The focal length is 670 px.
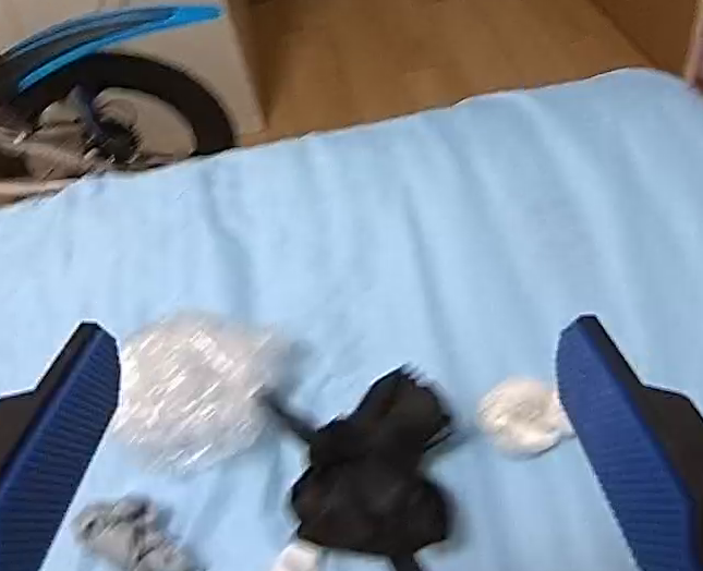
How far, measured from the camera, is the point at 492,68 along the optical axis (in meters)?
1.392

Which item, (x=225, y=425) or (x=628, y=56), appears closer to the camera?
(x=225, y=425)

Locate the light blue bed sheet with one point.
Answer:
[441,199]

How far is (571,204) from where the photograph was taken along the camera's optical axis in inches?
20.45

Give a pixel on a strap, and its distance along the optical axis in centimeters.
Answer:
[376,474], 35.5 centimeters

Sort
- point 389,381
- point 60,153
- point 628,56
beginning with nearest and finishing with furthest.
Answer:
point 389,381 → point 60,153 → point 628,56

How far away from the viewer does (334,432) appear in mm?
385

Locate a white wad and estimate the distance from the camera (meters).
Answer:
(521, 417), 0.392 meters

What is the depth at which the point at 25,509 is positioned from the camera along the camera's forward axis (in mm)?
81

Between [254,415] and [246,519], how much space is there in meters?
0.070

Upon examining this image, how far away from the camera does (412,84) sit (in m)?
1.392

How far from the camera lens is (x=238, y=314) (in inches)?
20.05

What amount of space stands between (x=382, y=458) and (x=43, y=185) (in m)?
0.868

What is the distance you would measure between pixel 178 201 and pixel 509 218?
0.292 m

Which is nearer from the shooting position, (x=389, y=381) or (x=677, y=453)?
(x=677, y=453)

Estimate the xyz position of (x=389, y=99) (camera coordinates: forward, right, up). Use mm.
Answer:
(1378, 82, 393)

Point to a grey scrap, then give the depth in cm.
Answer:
[131, 538], 38.4 cm

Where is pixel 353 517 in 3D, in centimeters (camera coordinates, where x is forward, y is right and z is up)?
(35.2, 0.2, -12.8)

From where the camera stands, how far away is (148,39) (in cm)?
114.0

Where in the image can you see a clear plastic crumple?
[196,403]

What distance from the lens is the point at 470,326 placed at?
474 millimetres

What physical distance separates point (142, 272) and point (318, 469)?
0.850ft
